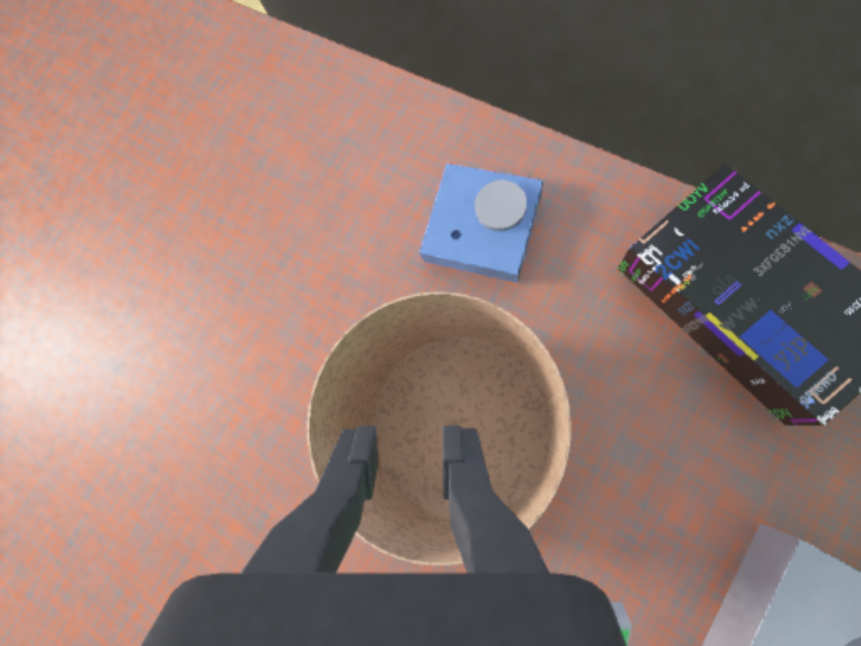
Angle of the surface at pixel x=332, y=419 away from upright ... 1°
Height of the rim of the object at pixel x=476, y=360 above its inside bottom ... 10.4 centimeters
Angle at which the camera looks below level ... 74°
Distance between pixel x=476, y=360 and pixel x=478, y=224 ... 9.6 centimeters
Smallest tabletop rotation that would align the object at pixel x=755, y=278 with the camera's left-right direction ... 50°
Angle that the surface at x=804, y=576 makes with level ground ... 0°
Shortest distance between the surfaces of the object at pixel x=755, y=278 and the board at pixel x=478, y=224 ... 6.4 centimeters
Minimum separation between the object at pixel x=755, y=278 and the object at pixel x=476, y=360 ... 9.1 centimeters
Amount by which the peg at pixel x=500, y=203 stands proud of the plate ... 0.6 centimeters
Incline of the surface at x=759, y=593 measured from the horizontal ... 90°
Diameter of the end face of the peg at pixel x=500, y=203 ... 3.6 centimeters
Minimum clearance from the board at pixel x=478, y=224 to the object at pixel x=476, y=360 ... 4.5 centimeters
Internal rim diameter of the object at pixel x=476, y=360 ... 12.6 centimeters
